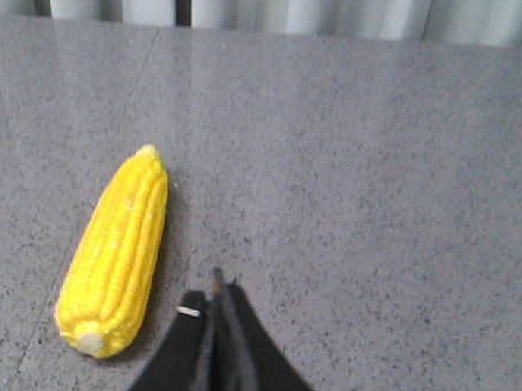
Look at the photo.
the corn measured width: 46 millimetres
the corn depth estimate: 312 millimetres
